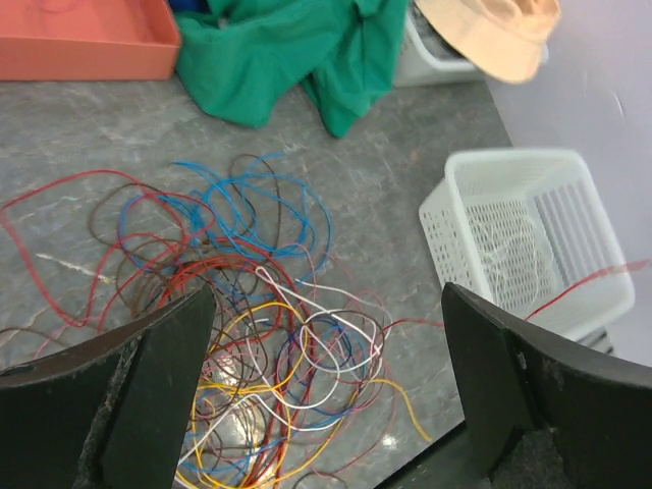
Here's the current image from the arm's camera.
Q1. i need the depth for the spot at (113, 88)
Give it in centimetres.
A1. 40.7cm.

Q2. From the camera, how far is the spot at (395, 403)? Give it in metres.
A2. 0.473m.

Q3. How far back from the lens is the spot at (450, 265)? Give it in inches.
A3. 20.4in.

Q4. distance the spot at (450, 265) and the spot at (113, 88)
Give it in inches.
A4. 17.2in.

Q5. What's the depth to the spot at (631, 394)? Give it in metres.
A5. 0.055m.

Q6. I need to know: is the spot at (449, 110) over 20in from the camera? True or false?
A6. True.

